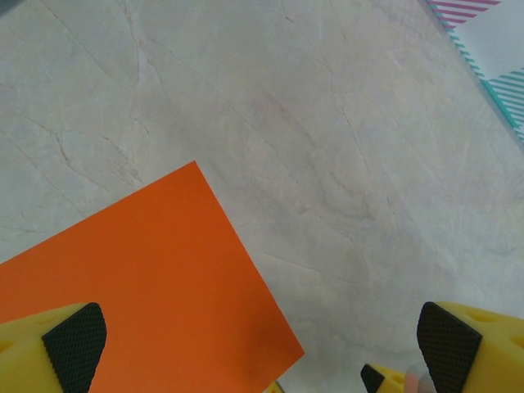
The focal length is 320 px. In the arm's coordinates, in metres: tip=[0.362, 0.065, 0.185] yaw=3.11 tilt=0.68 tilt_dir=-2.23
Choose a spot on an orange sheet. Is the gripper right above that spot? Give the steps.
Orange sheet: at (197, 323)
Where the gripper would land: (163, 261)
Gap right in the picture: about 0.028 m
Gap up in the picture: about -0.050 m
Picture right, in the arm's axes = (cos(yaw), sin(yaw)) = (cos(3.11), sin(3.11)) = (-1.000, 0.032)
Picture up, in the arm's axes = (-sin(yaw), cos(yaw)) = (-0.032, -1.000)
Move = gap right * picture right + gap up * picture up = 0.028 * (-1.000, 0.032) + (-0.050) * (-0.032, -1.000) = (-0.026, 0.051) m
Target = tip + move = (0.362, 0.065) + (-0.026, 0.051) = (0.336, 0.116) m
Distance to move = sqrt((-0.026)^2 + 0.051^2) = 0.057 m
Lined up (within 0.02 m)? 0.057 >= 0.02, so no
